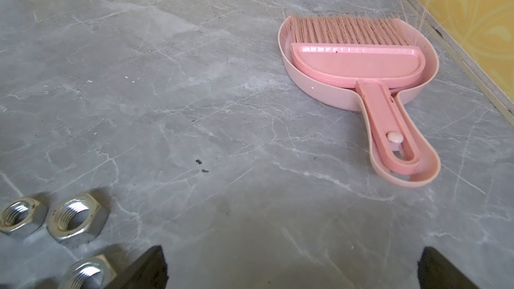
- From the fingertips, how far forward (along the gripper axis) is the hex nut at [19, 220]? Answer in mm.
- Estimated 47 mm.
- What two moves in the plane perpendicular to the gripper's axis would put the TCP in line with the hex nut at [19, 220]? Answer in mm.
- It's 159 mm left and 35 mm down.
